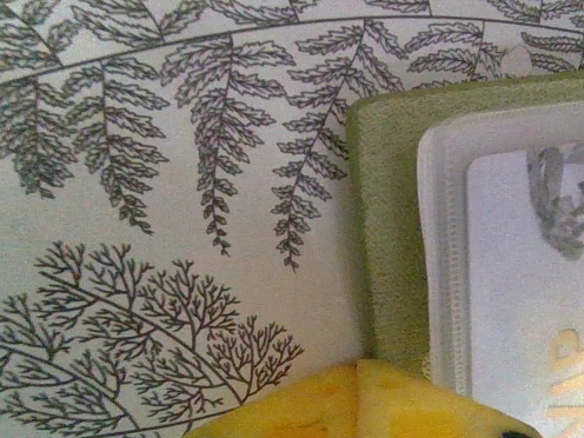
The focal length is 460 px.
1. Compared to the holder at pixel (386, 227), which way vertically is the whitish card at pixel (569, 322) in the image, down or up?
Down
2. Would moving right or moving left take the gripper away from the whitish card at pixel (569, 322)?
Left
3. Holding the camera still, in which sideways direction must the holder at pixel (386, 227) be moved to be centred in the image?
Left
